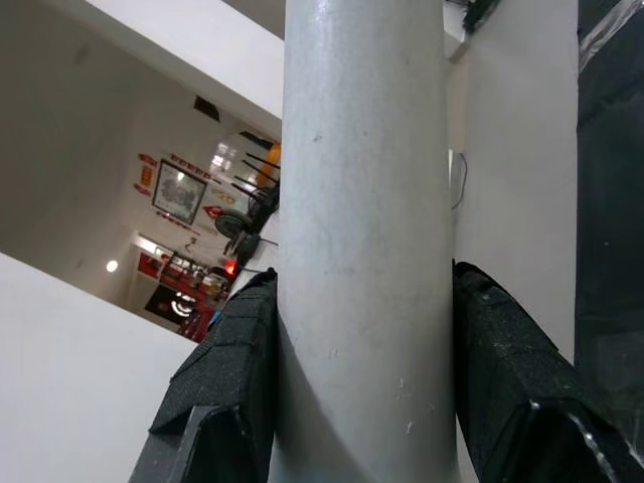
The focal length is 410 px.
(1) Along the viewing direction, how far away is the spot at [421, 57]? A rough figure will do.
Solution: Around 3 in.
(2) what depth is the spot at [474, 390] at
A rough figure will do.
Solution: It's roughly 3 in from the lens.
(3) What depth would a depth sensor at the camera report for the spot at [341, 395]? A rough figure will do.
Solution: The spot at [341, 395] sits about 3 in away.
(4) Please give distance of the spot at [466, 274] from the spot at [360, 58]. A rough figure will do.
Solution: About 2 in.
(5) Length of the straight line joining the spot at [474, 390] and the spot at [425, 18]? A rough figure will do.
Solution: approx 3 in
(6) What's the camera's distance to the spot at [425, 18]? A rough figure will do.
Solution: 3 in from the camera.
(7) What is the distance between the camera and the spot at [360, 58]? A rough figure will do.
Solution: Its depth is about 3 in.
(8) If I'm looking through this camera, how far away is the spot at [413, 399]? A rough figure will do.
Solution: Depth: 3 in.
